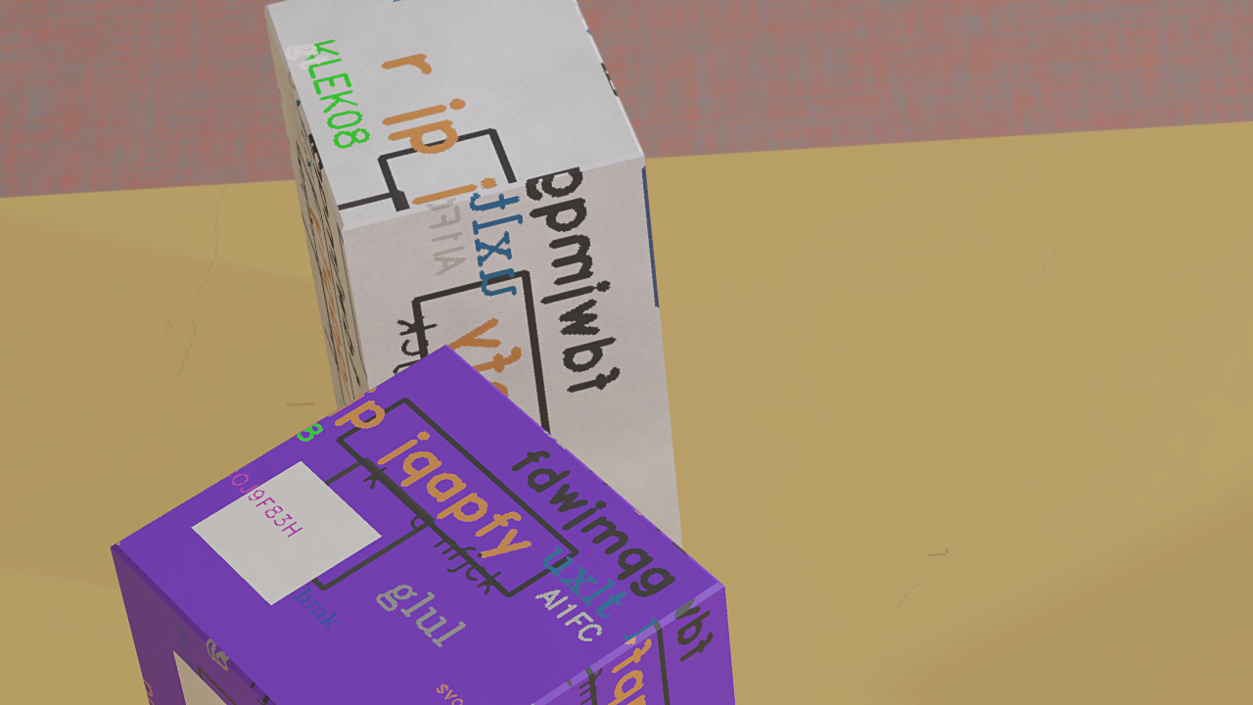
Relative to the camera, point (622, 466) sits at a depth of 85.0 cm.
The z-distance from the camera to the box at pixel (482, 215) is 78.9 cm.
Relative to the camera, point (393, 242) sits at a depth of 78.7 cm.
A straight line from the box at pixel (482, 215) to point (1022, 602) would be 16.0 cm long.
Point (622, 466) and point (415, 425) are 23.6 cm apart.
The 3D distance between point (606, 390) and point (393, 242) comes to 7.0 cm.
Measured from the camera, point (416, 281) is 79.6 cm away.
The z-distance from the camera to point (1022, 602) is 86.1 cm.
